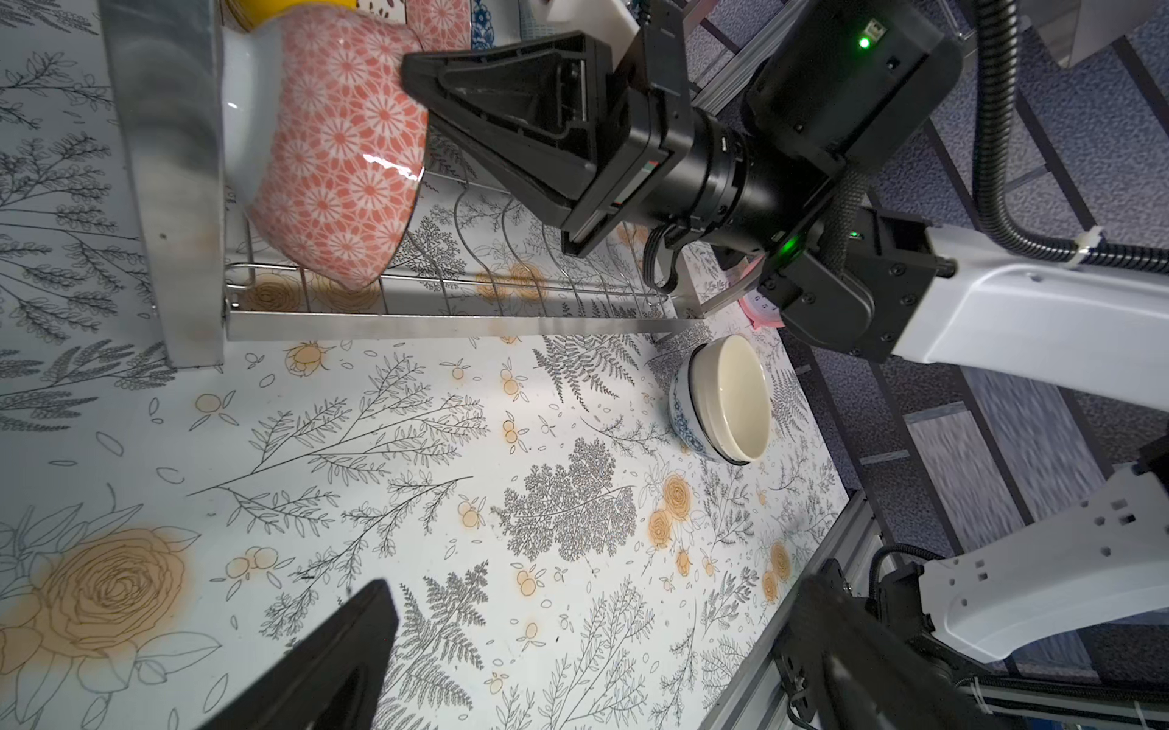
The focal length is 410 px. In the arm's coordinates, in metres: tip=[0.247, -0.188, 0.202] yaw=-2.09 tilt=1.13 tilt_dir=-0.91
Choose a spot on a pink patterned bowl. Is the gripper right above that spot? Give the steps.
Pink patterned bowl: at (322, 120)
Spot straight below the gripper: (374, 608)
Gap right in the image ~ -0.088 m
Gap up in the image ~ 0.142 m
Image right, in the arm's axes = (cos(yaw), sin(yaw)) = (cos(-2.09), sin(-2.09)) = (-0.496, -0.868)
Image up, in the arm's axes = (-sin(yaw), cos(yaw)) = (0.868, -0.496)
Move = gap right * image right + gap up * image up = -0.088 * (-0.496, -0.868) + 0.142 * (0.868, -0.496) = (0.167, 0.006) m
New position = tip + move = (0.247, -0.188) + (0.167, 0.006) = (0.414, -0.182) m
Distance to move = sqrt(0.167**2 + 0.006**2) = 0.167 m
Lined up (within 0.02 m)? 0.167 >= 0.02, so no
